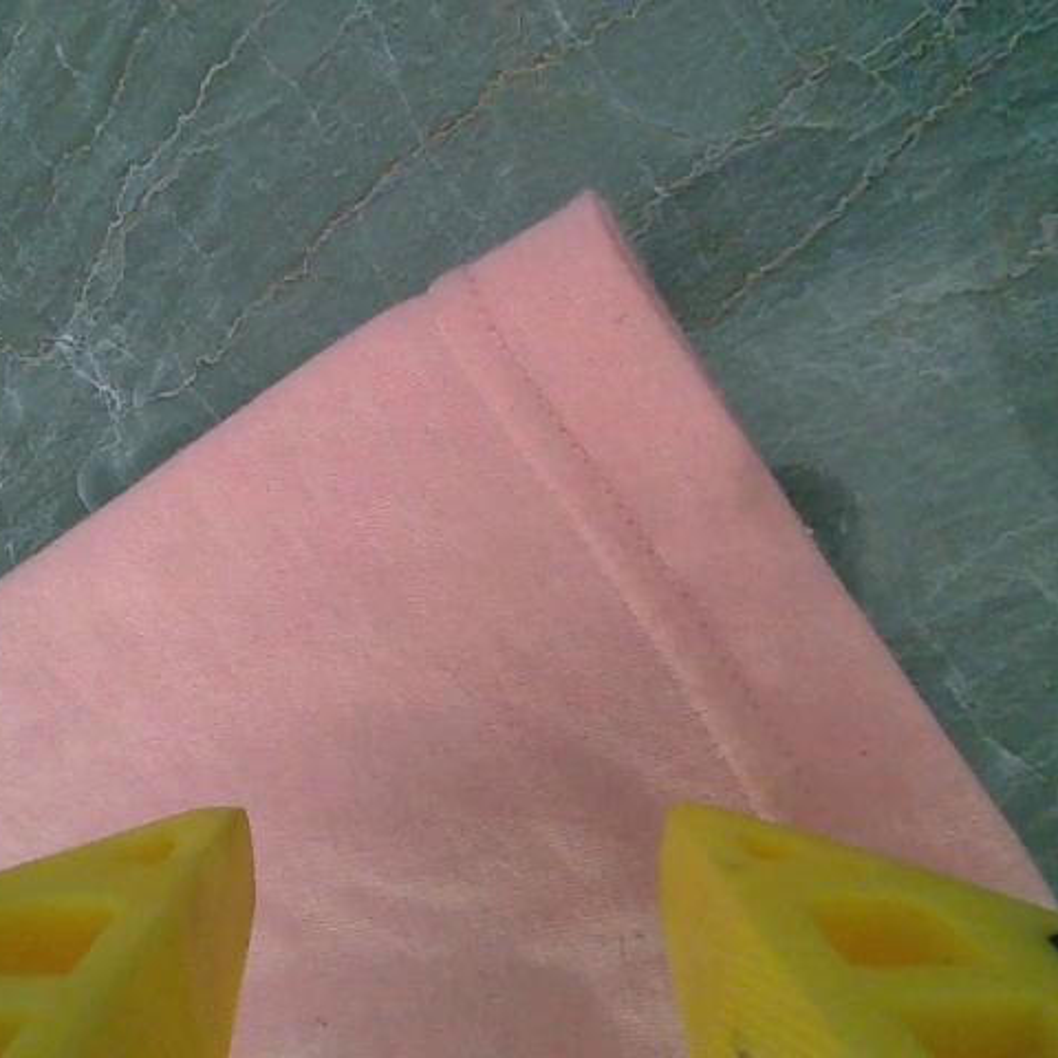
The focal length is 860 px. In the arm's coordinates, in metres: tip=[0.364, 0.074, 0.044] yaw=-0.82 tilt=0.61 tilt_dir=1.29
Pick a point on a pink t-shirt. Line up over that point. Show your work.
Pink t-shirt: pixel (400, 618)
Going straight down, the gripper lands at: (514, 793)
Error right in the image ≈ -0.015 m
Error up in the image ≈ 0.024 m
Image right, in the arm's axes = (cos(yaw), sin(yaw)) = (cos(-0.82), sin(-0.82)) = (0.682, -0.731)
Image up, in the arm's axes = (-sin(yaw), cos(yaw)) = (0.731, 0.682)
Move = error right · image right + error up · image up = -0.015 · (0.682, -0.731) + 0.024 · (0.731, 0.682) = (0.007, 0.027) m
New position = tip + move = (0.364, 0.074) + (0.007, 0.027) = (0.371, 0.101) m
Length of the move = √(0.007² + 0.027²) = 0.028 m
Already lined up (within 0.02 m)? 0.028 ≥ 0.02, so no
